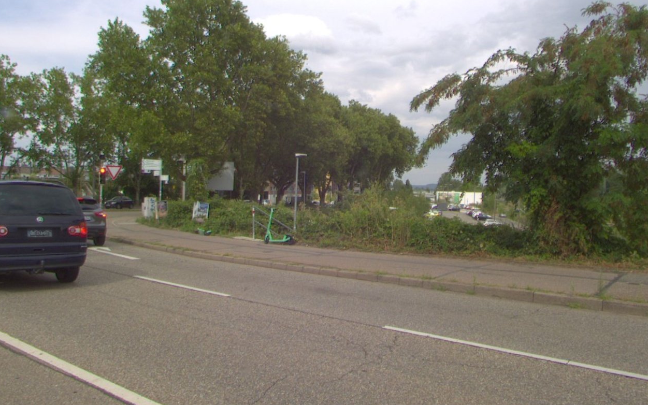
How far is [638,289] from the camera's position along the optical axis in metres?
8.59

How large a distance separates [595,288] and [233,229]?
14.5 metres

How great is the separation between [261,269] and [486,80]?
263 inches

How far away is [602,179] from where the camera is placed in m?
12.5

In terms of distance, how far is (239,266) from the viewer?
1213 cm

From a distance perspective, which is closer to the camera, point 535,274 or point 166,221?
point 535,274

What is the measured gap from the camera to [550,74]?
43.3 feet

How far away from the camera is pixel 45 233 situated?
8.09 meters

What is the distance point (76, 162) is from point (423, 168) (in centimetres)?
6347

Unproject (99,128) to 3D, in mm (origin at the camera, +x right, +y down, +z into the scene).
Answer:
(-30966, -9860, 69814)

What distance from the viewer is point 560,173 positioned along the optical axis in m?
11.7

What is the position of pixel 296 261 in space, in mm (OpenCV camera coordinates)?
(-662, 1354, 12219)

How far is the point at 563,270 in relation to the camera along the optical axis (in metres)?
10.7

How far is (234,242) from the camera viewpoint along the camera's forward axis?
1703 centimetres

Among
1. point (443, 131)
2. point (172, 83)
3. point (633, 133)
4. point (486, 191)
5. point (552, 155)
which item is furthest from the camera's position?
point (172, 83)

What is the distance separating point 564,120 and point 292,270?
6790 mm

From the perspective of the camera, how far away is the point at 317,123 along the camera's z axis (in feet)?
176

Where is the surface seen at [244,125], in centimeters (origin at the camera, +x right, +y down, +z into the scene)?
(-748, -700, 4752)

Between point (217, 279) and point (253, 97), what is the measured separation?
38565 mm

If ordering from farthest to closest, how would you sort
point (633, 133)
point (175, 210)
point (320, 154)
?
point (320, 154), point (175, 210), point (633, 133)

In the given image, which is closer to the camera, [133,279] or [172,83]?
[133,279]

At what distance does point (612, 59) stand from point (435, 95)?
636 cm

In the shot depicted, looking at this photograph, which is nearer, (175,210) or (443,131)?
(443,131)
